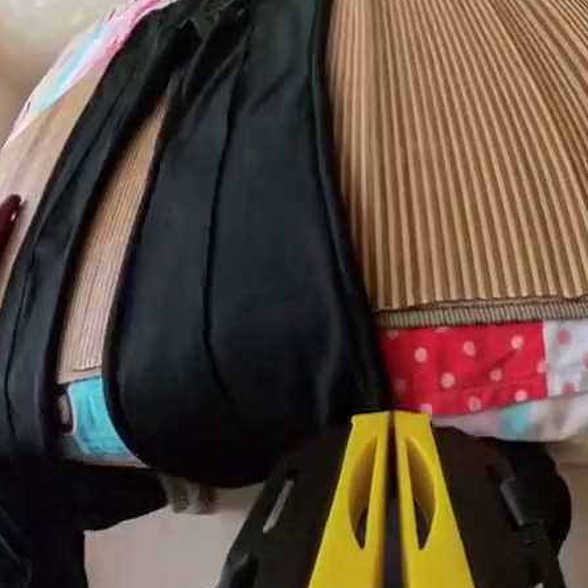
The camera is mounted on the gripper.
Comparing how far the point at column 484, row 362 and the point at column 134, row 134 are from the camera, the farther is the point at column 134, row 134.
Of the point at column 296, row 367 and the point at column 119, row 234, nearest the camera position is the point at column 296, row 367.
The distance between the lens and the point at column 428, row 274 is 24.2 cm.
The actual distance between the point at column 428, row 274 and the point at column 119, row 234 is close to 33.4 cm.
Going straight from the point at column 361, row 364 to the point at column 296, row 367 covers 4.5 cm.
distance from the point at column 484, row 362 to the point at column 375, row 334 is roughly 7.3 cm
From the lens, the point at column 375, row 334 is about 23.3 cm away.
